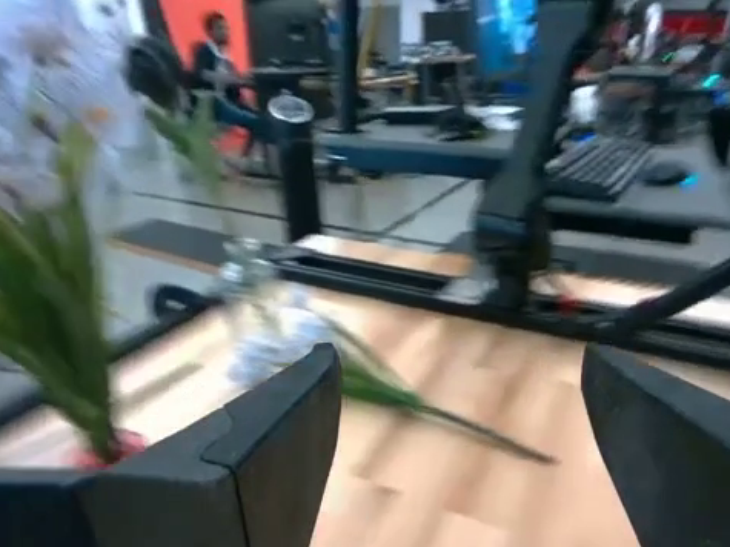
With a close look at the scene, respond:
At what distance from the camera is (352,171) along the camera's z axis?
1.124m

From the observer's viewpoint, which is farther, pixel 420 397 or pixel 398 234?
pixel 398 234

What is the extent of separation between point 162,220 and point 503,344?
3470 mm

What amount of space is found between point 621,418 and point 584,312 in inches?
21.78

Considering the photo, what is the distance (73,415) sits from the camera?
24.0 cm

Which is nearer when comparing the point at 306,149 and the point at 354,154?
the point at 354,154

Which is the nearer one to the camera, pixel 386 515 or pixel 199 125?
pixel 386 515

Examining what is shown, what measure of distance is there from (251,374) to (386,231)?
9.275 feet

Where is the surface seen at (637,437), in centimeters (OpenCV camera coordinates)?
(4.6, 2.8, 8.0)

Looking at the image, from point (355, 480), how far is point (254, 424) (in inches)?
14.24

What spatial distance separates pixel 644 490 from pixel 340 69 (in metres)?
1.048

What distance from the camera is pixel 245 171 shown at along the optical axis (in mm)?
4498

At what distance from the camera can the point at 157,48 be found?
436 mm

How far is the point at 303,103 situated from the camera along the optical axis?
1578 mm

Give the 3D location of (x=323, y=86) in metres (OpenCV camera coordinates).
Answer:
(-0.343, -1.588, 4.307)

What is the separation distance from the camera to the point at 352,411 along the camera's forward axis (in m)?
0.479

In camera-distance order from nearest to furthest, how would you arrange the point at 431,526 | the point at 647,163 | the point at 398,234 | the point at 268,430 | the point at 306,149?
the point at 268,430, the point at 431,526, the point at 647,163, the point at 306,149, the point at 398,234

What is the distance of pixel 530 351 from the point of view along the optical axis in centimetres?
54.9

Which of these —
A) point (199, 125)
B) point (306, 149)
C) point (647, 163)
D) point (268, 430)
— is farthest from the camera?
point (306, 149)

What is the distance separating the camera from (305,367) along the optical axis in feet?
0.305

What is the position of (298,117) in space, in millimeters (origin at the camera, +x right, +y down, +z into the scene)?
(-194, -468, 1528)

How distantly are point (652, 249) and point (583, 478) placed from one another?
567 mm

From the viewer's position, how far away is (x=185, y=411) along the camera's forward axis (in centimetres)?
49.9
